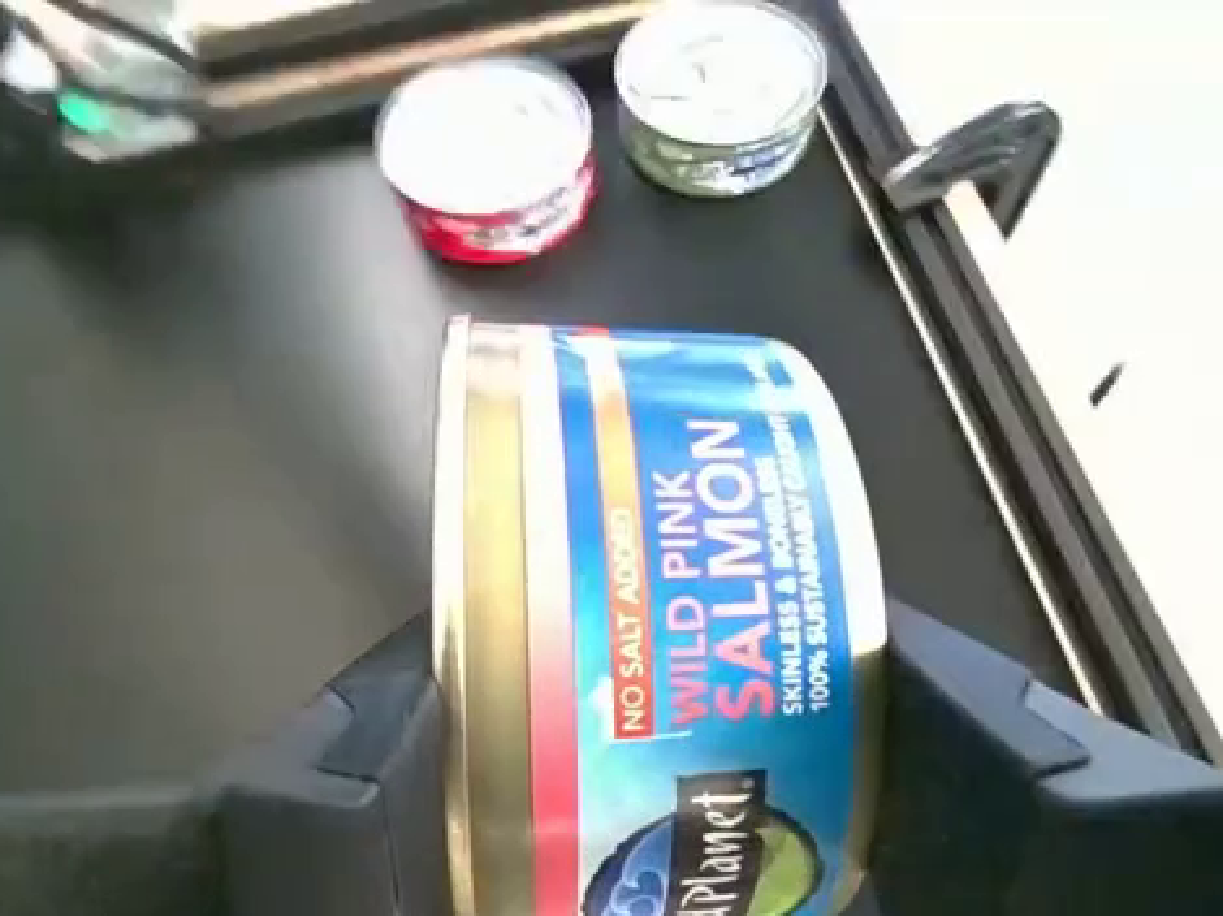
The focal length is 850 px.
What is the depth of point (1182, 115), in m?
1.333
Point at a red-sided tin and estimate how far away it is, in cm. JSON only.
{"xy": [490, 157], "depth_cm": 33.6}
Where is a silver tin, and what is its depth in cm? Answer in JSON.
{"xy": [719, 97], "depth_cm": 34.5}
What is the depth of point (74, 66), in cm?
38.1
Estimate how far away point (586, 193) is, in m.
0.354
